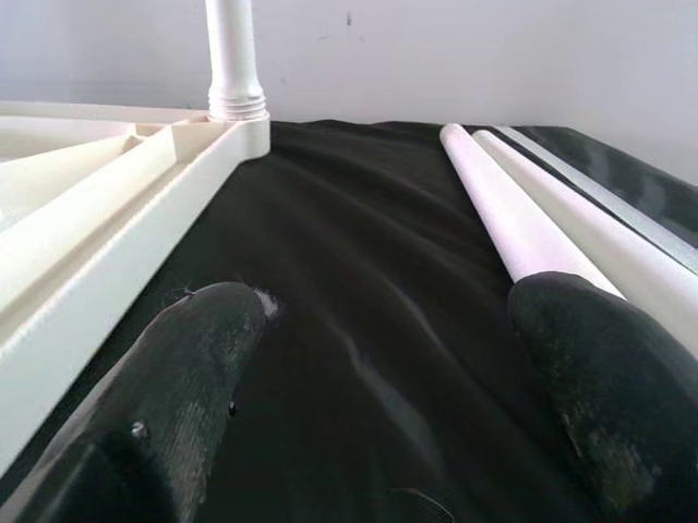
Camera-to-spot at pixel (576, 344) range, in cm?
=> 7.7
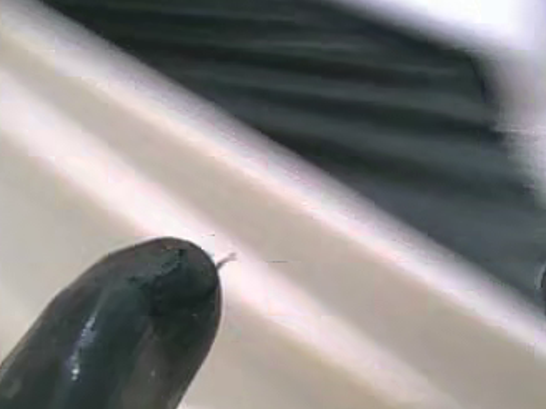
Camera-to-spot at pixel (42, 376) range, in cm?
=> 6.2
